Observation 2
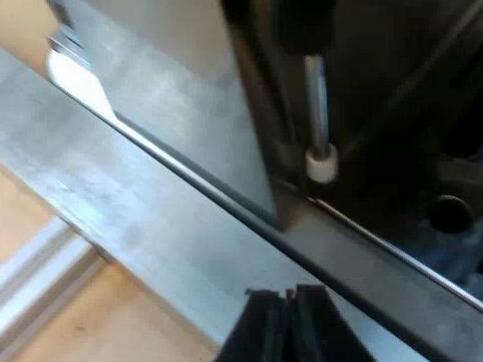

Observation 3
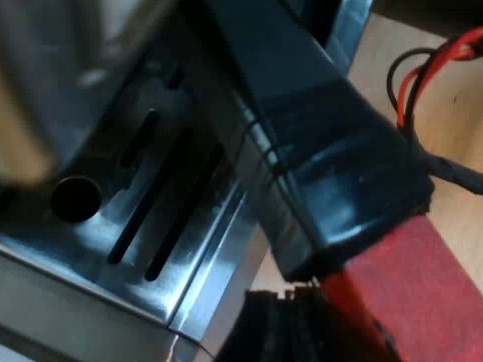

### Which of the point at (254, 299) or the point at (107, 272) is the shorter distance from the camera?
the point at (254, 299)

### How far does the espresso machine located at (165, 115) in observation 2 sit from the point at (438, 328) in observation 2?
6.0 inches

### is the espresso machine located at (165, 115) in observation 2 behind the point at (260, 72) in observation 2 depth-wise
yes

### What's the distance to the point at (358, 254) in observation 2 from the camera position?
10.3 inches

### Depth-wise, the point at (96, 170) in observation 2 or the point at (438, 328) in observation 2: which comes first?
the point at (438, 328) in observation 2

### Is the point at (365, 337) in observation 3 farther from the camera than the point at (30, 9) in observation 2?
no

